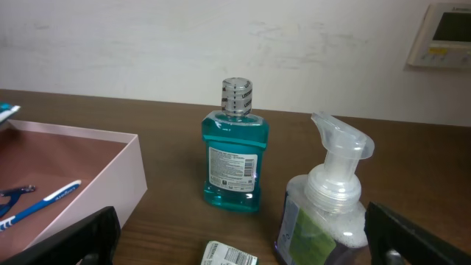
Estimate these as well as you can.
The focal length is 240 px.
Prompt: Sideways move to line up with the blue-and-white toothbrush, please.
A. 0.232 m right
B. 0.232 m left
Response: B. 0.232 m left

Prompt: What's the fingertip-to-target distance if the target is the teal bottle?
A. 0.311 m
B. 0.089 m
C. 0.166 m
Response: C. 0.166 m

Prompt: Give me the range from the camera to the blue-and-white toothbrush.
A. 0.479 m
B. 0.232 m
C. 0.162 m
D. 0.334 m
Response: D. 0.334 m

